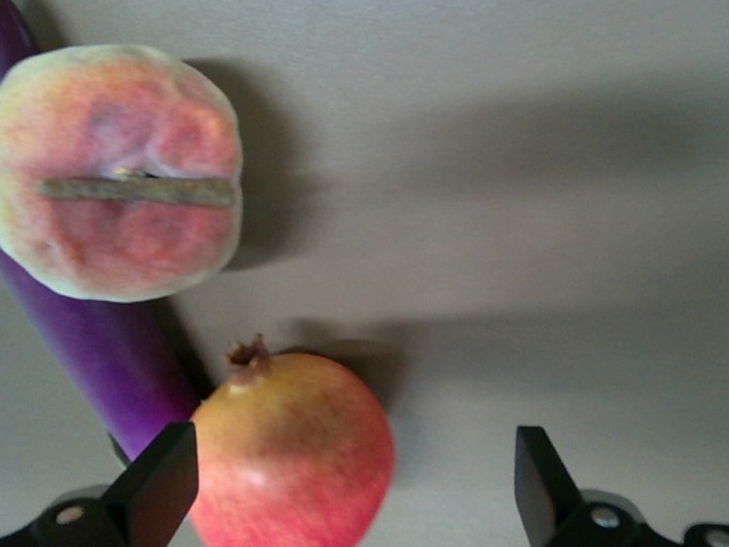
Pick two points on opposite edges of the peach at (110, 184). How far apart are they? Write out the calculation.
Actual size: about 7.0 cm
Opposite edges: (110, 45), (110, 300)
Size in the image = 300 - 45 = 255 px
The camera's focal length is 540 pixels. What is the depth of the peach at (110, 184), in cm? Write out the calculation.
Depth = focal length * actual size / size in the image = 540 * 7.0 / 255 = 14.8 cm
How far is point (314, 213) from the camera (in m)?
0.204
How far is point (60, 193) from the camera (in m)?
0.137
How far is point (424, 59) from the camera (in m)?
0.179
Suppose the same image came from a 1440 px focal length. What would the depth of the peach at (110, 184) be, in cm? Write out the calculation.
Depth = focal length * actual size / size in the image = 1440 * 7.0 / 255 = 39.5 cm
